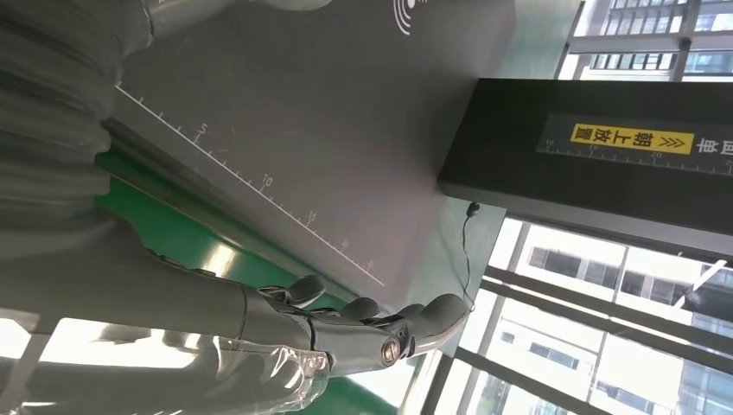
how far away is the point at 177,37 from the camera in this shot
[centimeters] roughly 16.2 cm
